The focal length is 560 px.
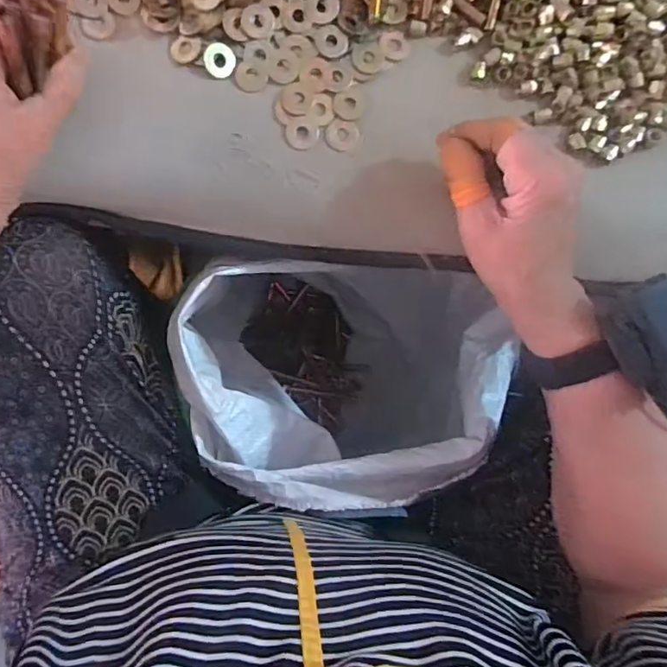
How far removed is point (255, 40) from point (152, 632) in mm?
359

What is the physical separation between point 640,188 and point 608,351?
0.396ft

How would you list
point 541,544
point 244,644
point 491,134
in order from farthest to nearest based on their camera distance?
point 541,544 → point 491,134 → point 244,644

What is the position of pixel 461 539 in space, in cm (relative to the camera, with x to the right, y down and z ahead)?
(9.9, 16.6, 45.9)

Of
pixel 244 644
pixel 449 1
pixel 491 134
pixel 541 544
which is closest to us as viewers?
pixel 244 644

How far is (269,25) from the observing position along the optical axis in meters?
0.372

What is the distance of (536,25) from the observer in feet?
1.284

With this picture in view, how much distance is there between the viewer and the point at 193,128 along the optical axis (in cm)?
35.5

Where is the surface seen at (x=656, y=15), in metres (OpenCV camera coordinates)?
(0.199, -0.200, 0.387)

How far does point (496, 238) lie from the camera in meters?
0.340

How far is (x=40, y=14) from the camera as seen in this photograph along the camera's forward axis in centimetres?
27.0

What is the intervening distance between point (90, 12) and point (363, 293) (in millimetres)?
446

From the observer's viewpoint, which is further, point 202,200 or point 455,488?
point 455,488

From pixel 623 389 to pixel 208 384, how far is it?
273mm

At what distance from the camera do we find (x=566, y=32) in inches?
15.41

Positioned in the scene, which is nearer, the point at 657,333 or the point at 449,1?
the point at 657,333

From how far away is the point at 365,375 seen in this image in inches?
31.76

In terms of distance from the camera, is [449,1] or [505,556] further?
[505,556]

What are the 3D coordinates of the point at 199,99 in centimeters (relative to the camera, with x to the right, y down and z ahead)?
(-8.9, -15.1, 35.9)

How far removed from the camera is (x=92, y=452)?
37.2 centimetres

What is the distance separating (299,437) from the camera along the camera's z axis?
18.90 inches

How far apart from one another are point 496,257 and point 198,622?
0.854 feet

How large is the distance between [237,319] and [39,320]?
0.360m
